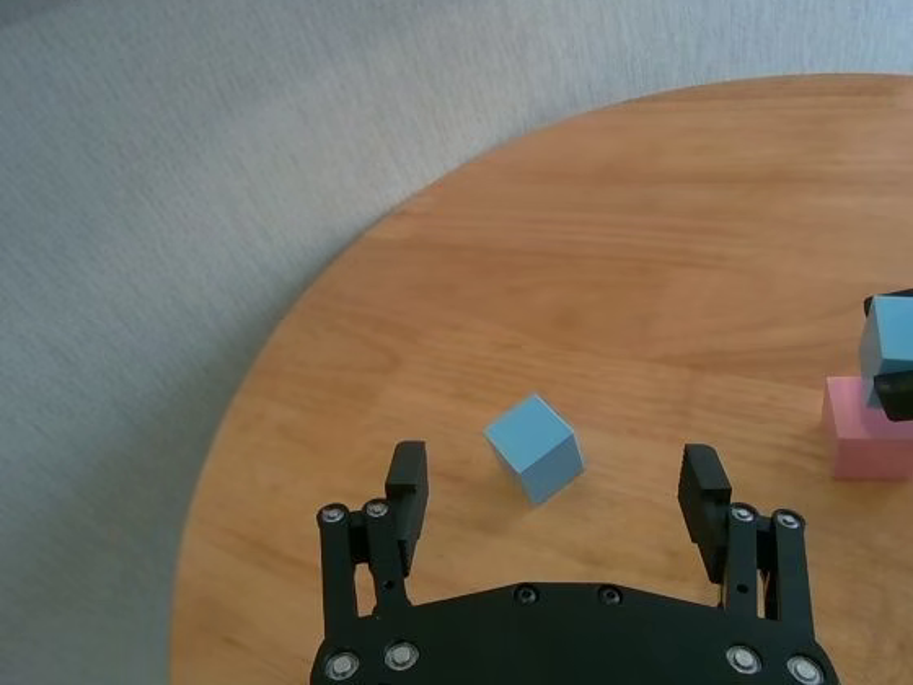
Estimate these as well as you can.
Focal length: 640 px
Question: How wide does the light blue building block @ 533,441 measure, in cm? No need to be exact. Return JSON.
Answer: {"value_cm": 3}

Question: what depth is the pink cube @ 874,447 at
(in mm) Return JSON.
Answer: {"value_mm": 244}

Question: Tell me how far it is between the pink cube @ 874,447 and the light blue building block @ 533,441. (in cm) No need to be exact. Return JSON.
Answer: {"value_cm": 13}

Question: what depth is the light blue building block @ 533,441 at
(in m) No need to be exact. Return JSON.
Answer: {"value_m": 0.28}

